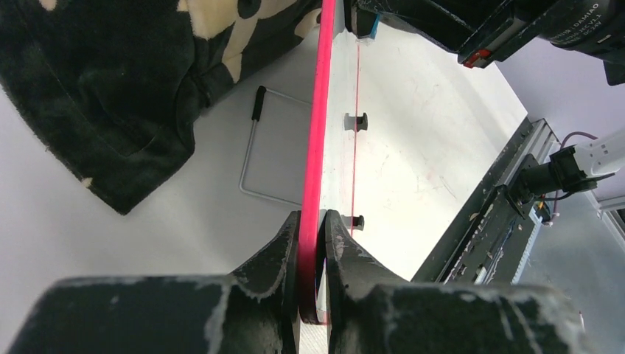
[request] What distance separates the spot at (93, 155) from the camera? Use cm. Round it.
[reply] 30 cm
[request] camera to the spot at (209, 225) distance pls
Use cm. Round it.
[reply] 34 cm
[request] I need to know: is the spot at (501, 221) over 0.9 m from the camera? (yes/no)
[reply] no
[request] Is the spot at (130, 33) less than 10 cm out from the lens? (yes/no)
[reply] no
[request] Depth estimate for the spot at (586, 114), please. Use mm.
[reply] 836 mm
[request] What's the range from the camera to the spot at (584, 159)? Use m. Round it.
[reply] 0.57 m
